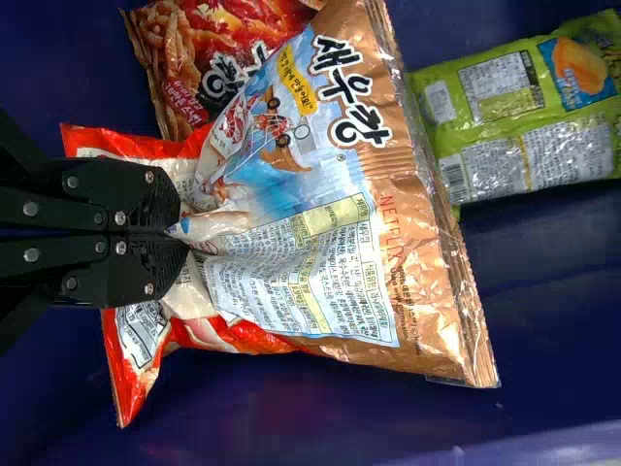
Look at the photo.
estimated 3D distance, the spot at pixel (447, 26) to the spot at pixel (444, 57): 1.9cm.
depth at the spot at pixel (447, 26): 23.4cm.
the spot at pixel (444, 57) camera depth: 23.5cm.
